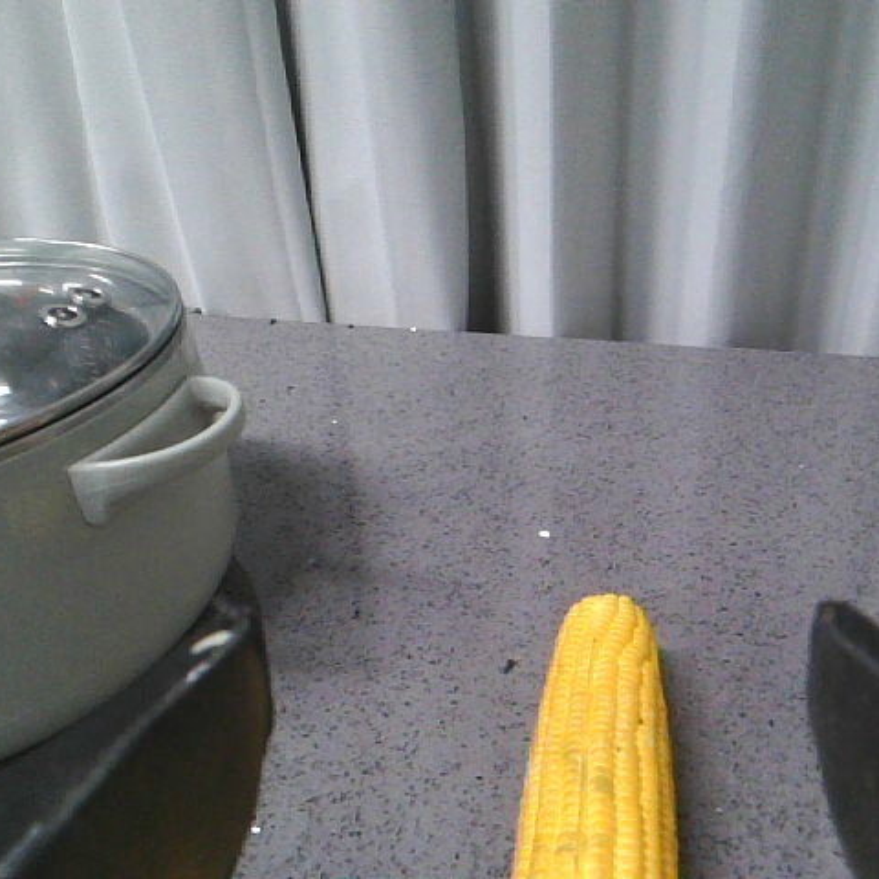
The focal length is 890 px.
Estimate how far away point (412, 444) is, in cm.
56.0
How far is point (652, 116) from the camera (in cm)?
64.6
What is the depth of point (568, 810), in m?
0.277
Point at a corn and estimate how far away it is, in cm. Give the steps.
Position in the image: (594, 751)
Opposite edges: (531, 736), (671, 736)
Apparent size = 671 - 531 = 140 px
Actual size ≈ 4.9 cm
Distance from the camera = focal length * actual size / apparent size = 890 * 4.9 / 140 = 31.1 cm
